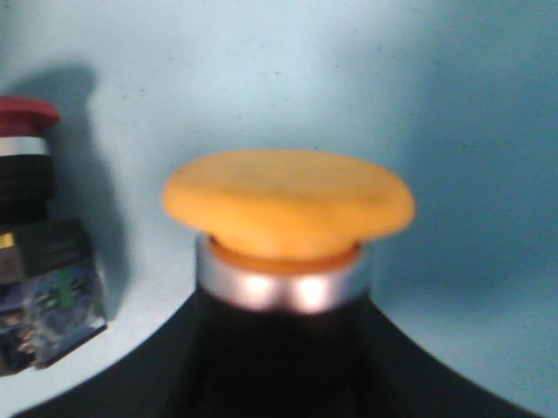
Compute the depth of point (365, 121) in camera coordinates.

approx. 15 centimeters

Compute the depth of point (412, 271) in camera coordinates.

approx. 15 centimeters

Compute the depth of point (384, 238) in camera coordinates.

approx. 15 centimeters

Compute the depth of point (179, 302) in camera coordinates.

approx. 16 centimeters

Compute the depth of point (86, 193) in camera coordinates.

approx. 16 centimeters

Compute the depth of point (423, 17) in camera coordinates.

approx. 15 centimeters

